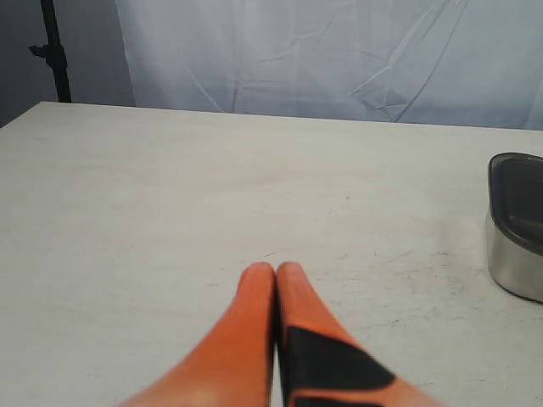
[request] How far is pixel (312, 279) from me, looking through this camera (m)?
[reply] approximately 0.38 m
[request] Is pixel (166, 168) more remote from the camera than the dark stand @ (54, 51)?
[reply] no
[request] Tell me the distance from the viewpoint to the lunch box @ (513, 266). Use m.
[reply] approximately 0.35 m
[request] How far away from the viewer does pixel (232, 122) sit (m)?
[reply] approximately 0.68 m
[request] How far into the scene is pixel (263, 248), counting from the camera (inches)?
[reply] approximately 16 in
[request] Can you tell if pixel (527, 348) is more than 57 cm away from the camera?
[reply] no
